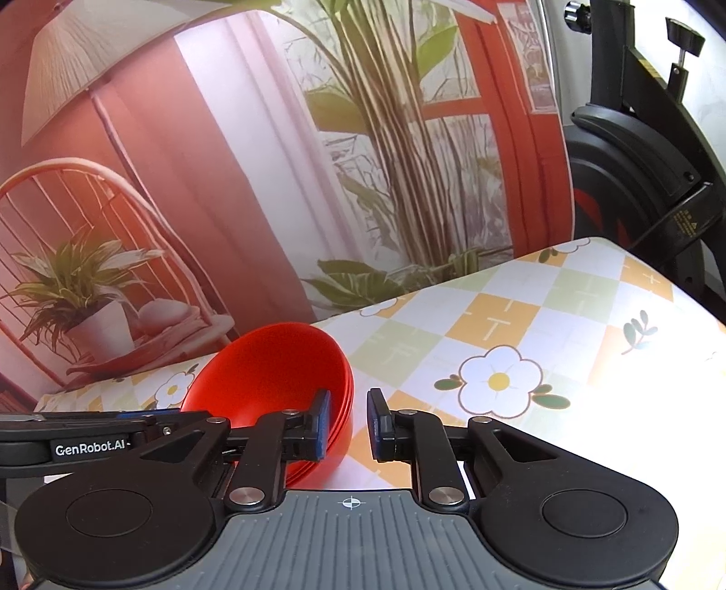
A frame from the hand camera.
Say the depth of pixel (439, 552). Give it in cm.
4.3 centimetres
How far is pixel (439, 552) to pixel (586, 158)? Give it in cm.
58.4 centimetres
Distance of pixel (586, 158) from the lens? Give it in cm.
39.7 centimetres
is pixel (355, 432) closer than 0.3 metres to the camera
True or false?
true
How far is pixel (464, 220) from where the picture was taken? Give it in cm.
40.6 centimetres
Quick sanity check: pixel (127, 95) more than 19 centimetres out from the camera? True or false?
true
